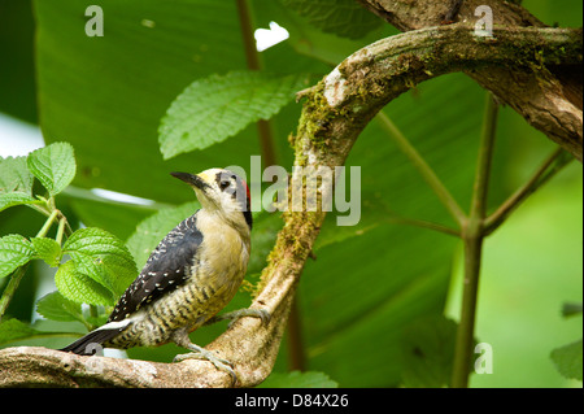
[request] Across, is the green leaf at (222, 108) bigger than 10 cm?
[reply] No
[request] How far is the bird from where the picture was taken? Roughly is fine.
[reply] 64 cm
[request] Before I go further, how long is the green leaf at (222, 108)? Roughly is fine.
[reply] 11 cm
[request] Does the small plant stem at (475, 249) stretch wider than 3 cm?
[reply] No
